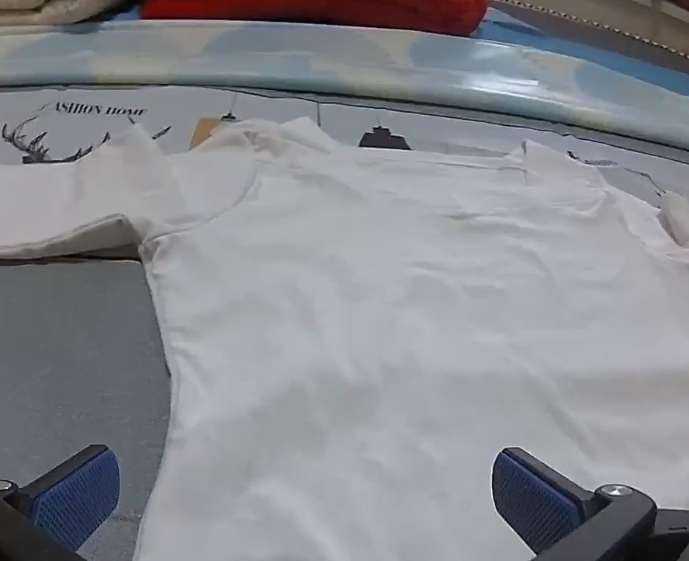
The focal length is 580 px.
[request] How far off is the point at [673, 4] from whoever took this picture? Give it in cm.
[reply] Looks like 129.0 cm.
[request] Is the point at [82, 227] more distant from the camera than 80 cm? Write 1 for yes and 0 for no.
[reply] 0
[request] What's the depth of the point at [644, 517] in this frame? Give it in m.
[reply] I'd estimate 0.080 m.
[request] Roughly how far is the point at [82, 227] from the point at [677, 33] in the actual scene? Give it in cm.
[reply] Estimated: 163.1 cm.
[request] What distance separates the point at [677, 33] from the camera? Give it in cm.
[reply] 133.7 cm or so.
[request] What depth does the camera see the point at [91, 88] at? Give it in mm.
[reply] 619 mm.
